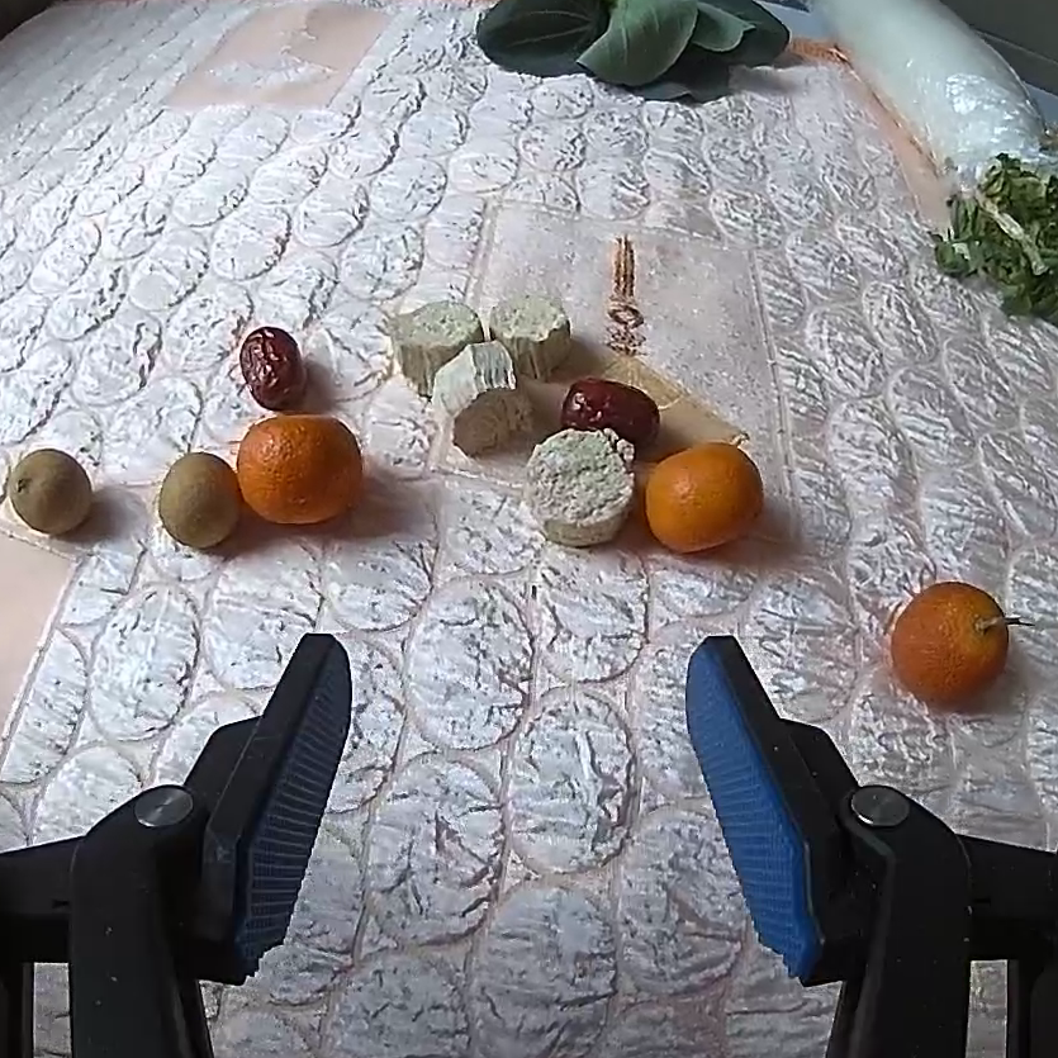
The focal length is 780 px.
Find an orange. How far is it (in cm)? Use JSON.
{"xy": [297, 464], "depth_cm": 18.6}
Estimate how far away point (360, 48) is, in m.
0.38
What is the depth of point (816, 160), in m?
0.33
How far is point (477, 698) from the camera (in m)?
0.18
